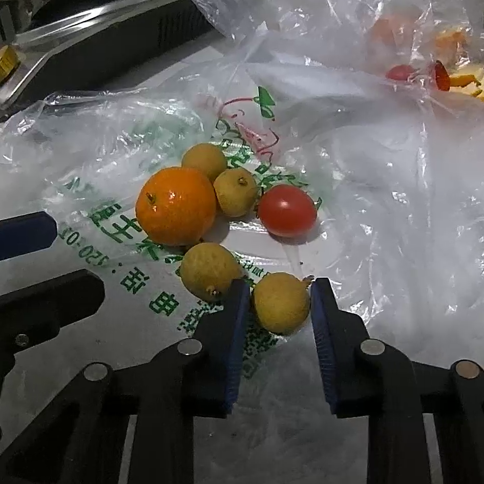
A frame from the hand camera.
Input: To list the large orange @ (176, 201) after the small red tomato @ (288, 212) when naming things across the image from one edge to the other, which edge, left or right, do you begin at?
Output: right
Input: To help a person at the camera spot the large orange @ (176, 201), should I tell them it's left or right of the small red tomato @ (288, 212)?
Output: left
